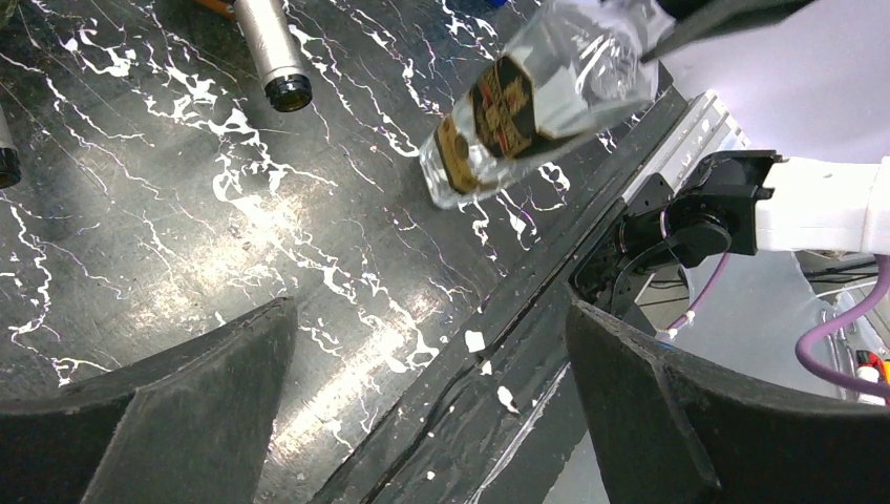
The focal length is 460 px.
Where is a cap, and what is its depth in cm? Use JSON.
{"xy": [289, 89], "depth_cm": 27.2}
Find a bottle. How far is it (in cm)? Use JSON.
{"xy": [567, 83], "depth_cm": 23.5}
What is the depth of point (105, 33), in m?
0.319
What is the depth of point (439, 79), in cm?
43.4
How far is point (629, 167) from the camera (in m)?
0.529
